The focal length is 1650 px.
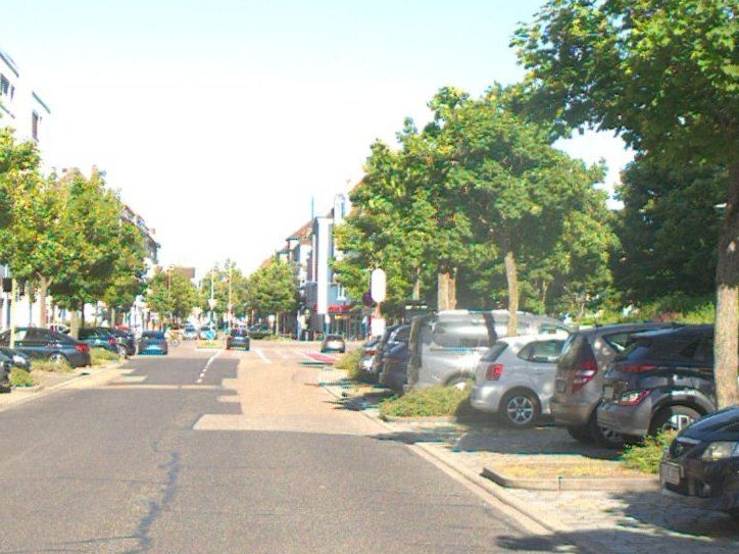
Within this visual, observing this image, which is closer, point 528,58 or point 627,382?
point 528,58

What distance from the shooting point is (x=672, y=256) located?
230 feet

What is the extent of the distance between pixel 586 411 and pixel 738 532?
8803mm

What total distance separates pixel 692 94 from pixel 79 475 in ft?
23.3

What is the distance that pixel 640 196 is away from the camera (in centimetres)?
7488

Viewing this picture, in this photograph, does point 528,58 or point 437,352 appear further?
point 437,352

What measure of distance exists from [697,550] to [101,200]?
6326 centimetres

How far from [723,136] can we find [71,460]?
799 centimetres

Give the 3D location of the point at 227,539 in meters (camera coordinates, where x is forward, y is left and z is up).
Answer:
(11.78, 1.02, -1.80)

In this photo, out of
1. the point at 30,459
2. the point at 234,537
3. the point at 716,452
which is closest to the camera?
the point at 234,537

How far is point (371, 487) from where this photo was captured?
16359mm

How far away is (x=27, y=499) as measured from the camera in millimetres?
14205

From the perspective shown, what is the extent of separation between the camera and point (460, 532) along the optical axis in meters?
12.7

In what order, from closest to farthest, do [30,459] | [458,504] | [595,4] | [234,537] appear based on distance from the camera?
[234,537] < [458,504] < [595,4] < [30,459]

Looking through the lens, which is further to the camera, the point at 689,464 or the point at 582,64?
the point at 582,64

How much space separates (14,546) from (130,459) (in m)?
7.87

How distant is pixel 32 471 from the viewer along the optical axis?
56.4 ft

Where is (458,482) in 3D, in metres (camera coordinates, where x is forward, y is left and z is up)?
(17.40, -0.94, -2.06)

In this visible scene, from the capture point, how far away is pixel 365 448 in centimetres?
2172

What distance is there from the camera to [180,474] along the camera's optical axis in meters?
17.0

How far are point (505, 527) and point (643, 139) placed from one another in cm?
599

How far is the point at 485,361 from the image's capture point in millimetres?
27217

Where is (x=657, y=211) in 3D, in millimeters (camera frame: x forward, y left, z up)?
(69424, -11949, 2578)
